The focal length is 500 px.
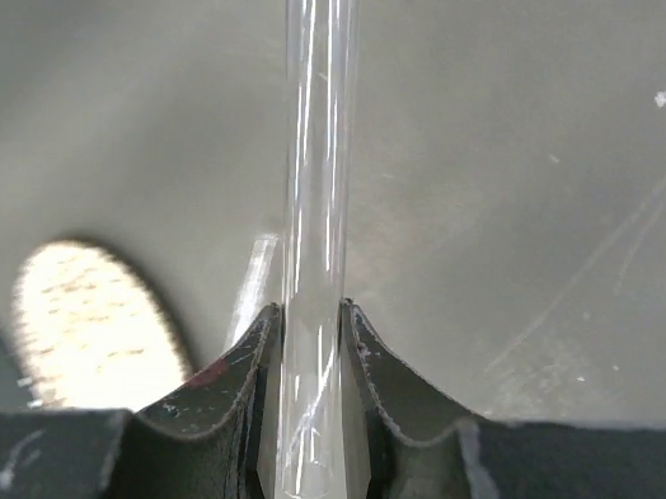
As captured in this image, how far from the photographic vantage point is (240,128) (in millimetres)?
284

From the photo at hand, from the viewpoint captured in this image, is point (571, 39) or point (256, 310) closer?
point (571, 39)

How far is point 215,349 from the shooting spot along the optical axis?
0.979 ft

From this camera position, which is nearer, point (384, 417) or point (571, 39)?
point (384, 417)

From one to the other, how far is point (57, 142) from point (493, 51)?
0.270 metres

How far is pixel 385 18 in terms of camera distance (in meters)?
0.258

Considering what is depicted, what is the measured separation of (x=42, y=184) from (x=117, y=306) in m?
0.098

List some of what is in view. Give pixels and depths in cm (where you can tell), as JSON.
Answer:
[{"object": "round speckled flat disc", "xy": [92, 320], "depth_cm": 31.6}, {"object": "long thin clear test tube", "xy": [320, 128]}]

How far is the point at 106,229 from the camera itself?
1.028 ft

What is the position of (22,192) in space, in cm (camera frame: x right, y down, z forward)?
(-20.9, -3.9, 32.9)

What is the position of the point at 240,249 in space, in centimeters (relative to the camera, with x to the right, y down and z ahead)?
(-5.4, 0.0, 28.9)

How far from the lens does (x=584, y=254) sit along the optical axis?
0.241 m

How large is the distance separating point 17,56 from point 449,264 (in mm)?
308

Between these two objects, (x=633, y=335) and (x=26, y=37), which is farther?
(x=26, y=37)

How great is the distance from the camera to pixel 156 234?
30.4 centimetres

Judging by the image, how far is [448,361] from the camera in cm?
26.2

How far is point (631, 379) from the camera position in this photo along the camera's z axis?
0.239 metres

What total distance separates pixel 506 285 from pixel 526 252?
0.019 meters
